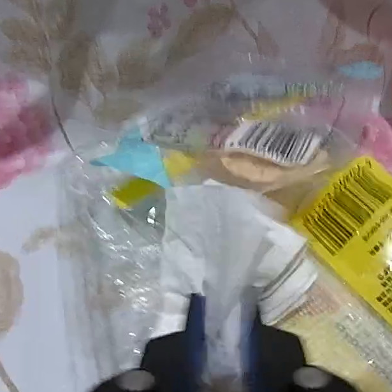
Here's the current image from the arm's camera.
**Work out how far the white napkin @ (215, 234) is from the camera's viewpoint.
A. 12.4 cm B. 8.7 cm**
A

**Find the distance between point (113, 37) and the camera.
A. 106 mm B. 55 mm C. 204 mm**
C

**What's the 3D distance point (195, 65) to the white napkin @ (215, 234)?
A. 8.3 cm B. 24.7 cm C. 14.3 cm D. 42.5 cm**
C

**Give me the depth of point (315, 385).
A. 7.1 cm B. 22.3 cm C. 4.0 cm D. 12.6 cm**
A

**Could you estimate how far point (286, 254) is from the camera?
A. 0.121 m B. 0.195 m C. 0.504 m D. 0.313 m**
A

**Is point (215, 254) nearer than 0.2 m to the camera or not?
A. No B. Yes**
B

